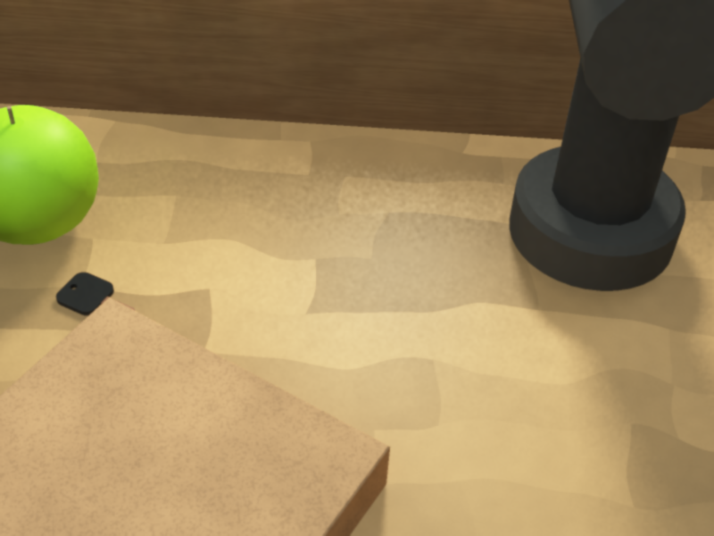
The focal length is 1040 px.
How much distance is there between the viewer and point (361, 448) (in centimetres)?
46.3

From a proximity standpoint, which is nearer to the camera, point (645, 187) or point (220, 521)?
point (220, 521)

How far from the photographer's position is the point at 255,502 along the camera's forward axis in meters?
0.442

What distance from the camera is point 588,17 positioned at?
18.97 inches

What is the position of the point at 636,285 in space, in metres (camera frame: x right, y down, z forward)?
(0.156, 0.010, 0.579)

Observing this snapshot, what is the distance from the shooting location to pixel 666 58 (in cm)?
47.8

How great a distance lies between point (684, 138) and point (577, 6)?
359 mm

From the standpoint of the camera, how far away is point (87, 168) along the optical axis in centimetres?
56.7

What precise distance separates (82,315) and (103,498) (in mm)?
141

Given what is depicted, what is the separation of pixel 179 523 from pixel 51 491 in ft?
0.190

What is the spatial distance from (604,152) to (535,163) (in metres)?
0.071

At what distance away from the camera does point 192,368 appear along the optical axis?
1.614 ft

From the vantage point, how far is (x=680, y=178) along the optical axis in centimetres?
65.4

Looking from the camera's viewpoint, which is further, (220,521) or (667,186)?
(667,186)

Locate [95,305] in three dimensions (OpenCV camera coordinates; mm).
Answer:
(-140, 20, 556)

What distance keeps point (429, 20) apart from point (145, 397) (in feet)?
1.319

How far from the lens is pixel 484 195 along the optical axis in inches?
25.04

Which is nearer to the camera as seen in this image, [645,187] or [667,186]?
[645,187]

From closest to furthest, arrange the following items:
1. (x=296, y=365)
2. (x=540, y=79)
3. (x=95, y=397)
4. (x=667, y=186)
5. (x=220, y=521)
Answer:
1. (x=220, y=521)
2. (x=95, y=397)
3. (x=296, y=365)
4. (x=667, y=186)
5. (x=540, y=79)

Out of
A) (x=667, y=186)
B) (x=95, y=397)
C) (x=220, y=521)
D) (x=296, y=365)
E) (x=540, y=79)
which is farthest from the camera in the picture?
(x=540, y=79)

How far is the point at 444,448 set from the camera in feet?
1.651

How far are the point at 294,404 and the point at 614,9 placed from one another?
229mm

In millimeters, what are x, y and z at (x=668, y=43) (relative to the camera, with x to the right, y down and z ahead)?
(142, -102, 473)
